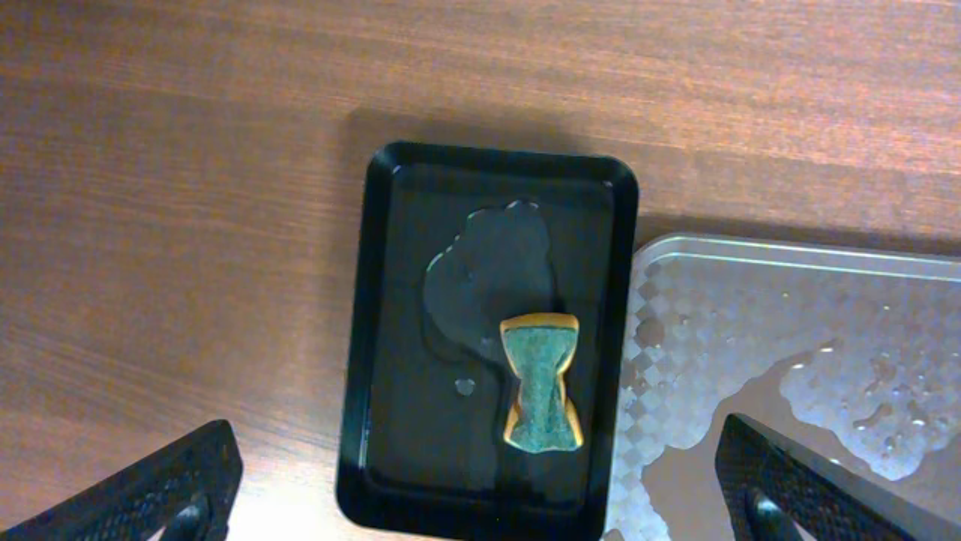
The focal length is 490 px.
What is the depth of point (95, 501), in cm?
6.4
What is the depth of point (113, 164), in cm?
40.0
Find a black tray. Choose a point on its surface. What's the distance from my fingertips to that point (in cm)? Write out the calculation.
Where the fingertips would meet: at (477, 444), depth ≈ 9.5 cm
Black tray: at (436, 480), depth ≈ 37.3 cm
Forward = object depth − fingertip depth = 37.3 − 9.5 = 27.8 cm
Right of the fingertips ≈ -3.5 cm
Down from the fingertips ≈ 12.6 cm
Straight-line distance = √(forward² + right² + down²) = √(27.8² + (-3.5)² + 12.6²) = 30.7 cm
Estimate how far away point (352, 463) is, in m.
0.36
